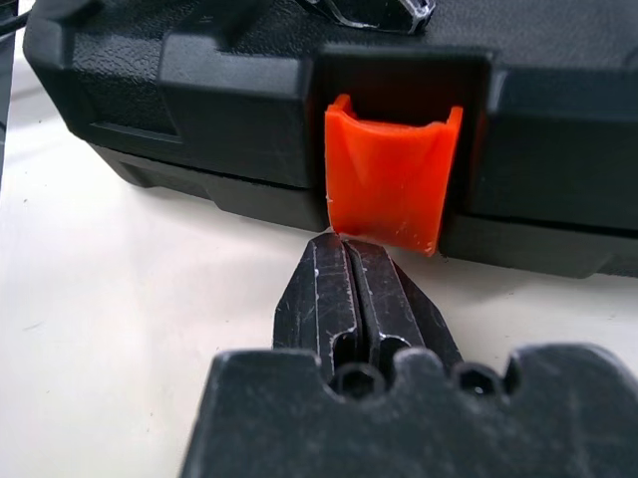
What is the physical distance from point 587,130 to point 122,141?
0.114 metres

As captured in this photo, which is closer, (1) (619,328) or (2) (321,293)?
(2) (321,293)

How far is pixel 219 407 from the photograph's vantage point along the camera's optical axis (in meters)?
0.046

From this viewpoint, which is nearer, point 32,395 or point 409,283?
point 409,283

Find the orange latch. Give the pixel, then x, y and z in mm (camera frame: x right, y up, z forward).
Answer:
[388, 188], at (16, 11, 86)

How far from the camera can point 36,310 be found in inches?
5.29

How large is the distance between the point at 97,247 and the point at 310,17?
4.49 inches

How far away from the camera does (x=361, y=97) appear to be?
82mm

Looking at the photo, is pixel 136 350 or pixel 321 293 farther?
pixel 136 350

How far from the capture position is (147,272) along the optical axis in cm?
13.6

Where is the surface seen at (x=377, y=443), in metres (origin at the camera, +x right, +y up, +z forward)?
(0.007, -0.022, 0.043)

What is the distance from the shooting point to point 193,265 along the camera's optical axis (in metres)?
0.134

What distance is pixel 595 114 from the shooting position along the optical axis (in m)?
0.066

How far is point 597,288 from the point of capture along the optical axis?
10.3 cm

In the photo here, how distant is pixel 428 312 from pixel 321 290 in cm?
2.0

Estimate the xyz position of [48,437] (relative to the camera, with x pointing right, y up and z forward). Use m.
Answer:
(-0.075, -0.056, 0.109)

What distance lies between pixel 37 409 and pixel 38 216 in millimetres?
84

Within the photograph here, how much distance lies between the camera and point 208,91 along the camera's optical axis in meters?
0.085
